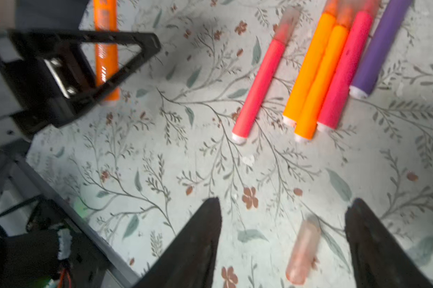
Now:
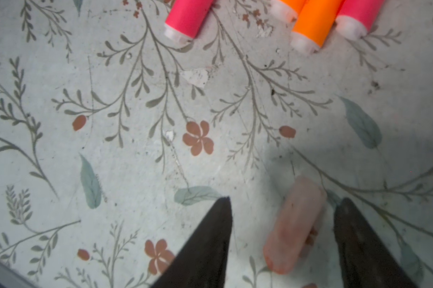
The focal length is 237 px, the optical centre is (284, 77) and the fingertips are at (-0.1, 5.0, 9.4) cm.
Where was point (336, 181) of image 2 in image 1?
[327, 224]
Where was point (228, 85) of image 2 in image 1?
[265, 164]
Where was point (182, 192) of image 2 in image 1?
[241, 233]
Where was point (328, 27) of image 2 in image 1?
[313, 127]
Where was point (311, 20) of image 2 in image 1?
[303, 125]
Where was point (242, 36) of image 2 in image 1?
[271, 134]
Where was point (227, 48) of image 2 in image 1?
[264, 142]
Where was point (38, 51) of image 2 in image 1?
[171, 150]
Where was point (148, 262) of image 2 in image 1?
[222, 282]
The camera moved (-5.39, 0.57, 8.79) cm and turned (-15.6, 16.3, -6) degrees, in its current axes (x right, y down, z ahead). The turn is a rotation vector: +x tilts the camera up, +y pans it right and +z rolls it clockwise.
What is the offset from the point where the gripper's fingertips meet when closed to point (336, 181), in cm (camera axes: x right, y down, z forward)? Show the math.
Match in image 1: (327, 224)
Lens distortion: small
Without the rotation = (327, 224) rotated by (15.6, -16.3, 6) degrees = (247, 145)
Shift in x = 247 - 336 = -89 px
Pixels from centre = 247 - 284 = -37 px
Depth = (focal length * move right - pixels from centre * move ahead) / shift = (237 * (-5.39) - (-37) * 8.79) / (-89) = (-1277.43 - (-325.23)) / (-89) = -952.2 / (-89) = 10.7 cm
Right of the camera ≈ 2.3 cm
Down from the camera ≈ 4.4 cm
Offset = (right, down, depth) - fingertips = (2.3, 4.4, 10.7) - (-0.1, 5.0, 9.4) = (2.4, -0.6, 1.3) cm
If I closed now, would that point be between the fingertips? maybe
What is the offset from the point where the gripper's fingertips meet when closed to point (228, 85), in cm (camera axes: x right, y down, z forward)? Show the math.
Match in image 1: (265, 164)
Lens distortion: small
Without the rotation = (265, 164) rotated by (15.6, -16.3, 6) degrees = (191, 93)
Shift in x = 191 - 228 = -37 px
Pixels from centre = 191 - 284 = -93 px
Depth = (focal length * move right - pixels from centre * move ahead) / shift = (237 * (-5.39) - (-93) * 8.79) / (-37) = (-1277.43 - (-817.47)) / (-37) = -459.96 / (-37) = 12.4 cm
Right of the camera = (x - centre x) * depth / focal length = (228 - 284) * 12.4 / 237 = -2.9 cm
Down from the camera = (y - centre y) * depth / focal length = (85 - 77) * 12.4 / 237 = 0.4 cm
Offset = (right, down, depth) - fingertips = (-2.9, 0.4, 12.4) - (-0.1, 5.0, 9.4) = (-2.8, -4.6, 3.0) cm
If I closed now, would that point be between the fingertips? no
